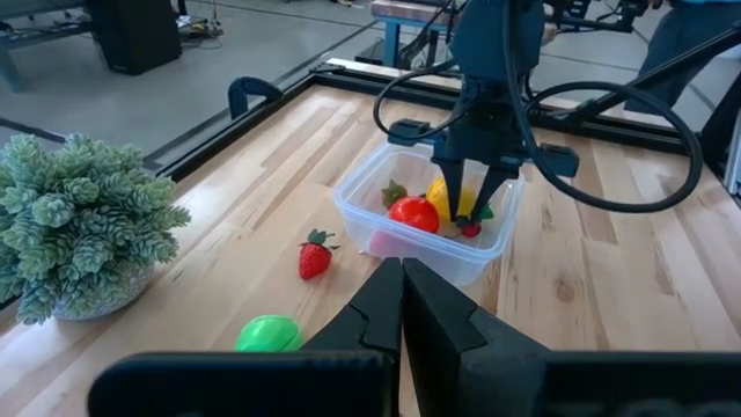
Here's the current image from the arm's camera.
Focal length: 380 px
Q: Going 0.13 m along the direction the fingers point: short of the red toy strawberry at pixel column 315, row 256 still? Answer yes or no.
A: yes
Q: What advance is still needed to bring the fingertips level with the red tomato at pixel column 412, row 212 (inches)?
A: roughly 10.6 in
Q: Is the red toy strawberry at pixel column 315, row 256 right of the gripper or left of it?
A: left
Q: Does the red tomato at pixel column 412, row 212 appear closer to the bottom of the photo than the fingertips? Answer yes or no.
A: no
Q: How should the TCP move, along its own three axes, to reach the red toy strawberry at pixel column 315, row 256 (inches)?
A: 2.6 in left, 4.3 in down and 9.0 in forward
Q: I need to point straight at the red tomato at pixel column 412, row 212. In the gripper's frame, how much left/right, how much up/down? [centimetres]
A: 2.9 cm right and 7.8 cm down
